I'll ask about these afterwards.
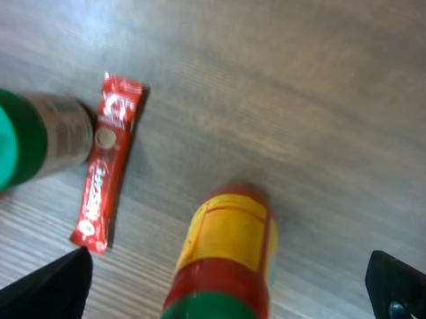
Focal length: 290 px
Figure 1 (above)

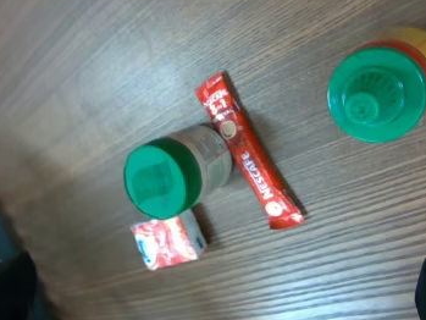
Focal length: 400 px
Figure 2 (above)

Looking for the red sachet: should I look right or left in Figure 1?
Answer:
left
